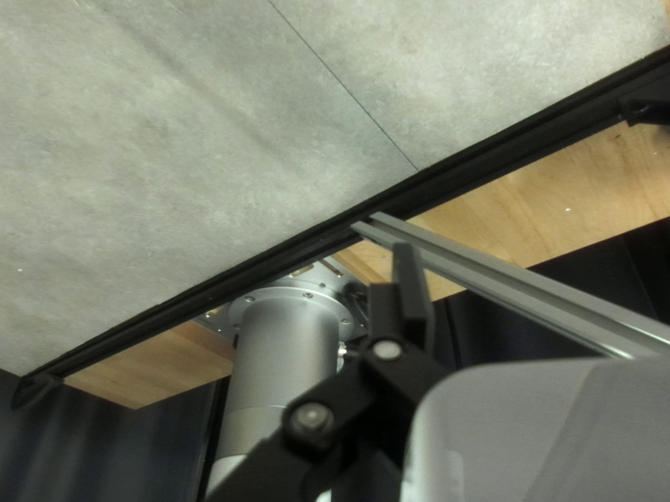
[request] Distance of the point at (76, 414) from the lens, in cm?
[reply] 69.3
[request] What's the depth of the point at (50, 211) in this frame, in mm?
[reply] 407
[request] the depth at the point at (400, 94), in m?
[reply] 0.303
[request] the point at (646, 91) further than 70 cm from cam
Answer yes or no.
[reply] No
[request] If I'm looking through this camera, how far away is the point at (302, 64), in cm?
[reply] 29.3
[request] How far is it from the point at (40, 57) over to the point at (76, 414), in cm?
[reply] 55.1
